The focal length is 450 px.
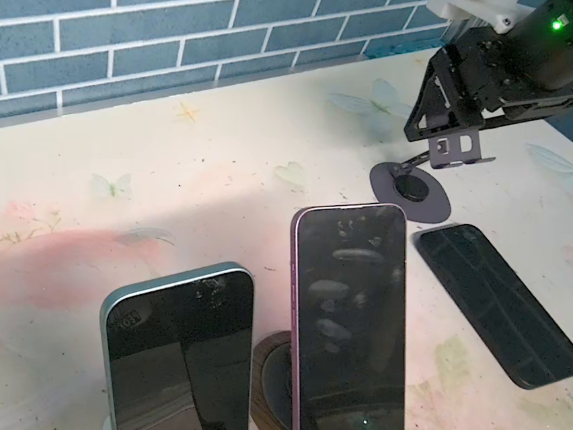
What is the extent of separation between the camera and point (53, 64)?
1.442 feet

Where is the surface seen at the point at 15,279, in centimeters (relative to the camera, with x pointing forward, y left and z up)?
(32.4, 21.8, -5.0)

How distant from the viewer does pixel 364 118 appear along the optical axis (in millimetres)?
610

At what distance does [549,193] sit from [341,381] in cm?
43.0

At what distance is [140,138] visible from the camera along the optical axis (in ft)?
1.528

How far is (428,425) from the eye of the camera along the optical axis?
386 mm

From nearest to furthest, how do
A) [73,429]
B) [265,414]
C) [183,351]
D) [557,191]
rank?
[183,351]
[73,429]
[265,414]
[557,191]

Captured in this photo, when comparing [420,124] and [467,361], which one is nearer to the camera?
[467,361]

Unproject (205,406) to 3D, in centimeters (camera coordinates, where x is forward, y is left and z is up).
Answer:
(21.3, 3.9, -8.6)

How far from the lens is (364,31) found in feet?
2.258

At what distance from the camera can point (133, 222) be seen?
39.9 cm

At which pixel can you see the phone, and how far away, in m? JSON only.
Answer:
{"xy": [499, 303], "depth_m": 0.478}

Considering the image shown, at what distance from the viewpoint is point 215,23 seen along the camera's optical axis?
1.733 feet

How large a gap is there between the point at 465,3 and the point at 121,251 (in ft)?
1.135

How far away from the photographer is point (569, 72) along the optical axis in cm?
39.4

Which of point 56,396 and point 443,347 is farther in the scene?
point 443,347

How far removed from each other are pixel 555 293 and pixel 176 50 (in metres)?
0.445

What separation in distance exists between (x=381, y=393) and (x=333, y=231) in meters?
0.099
